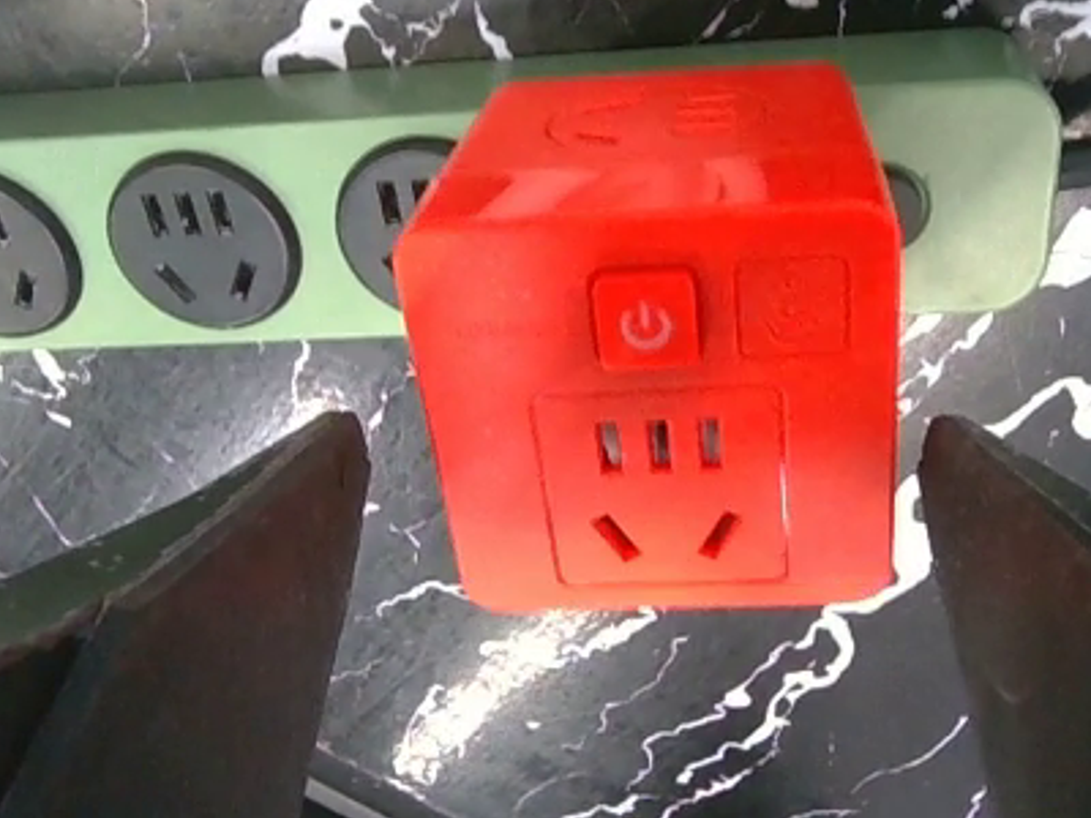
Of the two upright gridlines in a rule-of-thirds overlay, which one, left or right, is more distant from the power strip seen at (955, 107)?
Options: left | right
left
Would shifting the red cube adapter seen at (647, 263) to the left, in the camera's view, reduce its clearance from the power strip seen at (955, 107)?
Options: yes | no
no
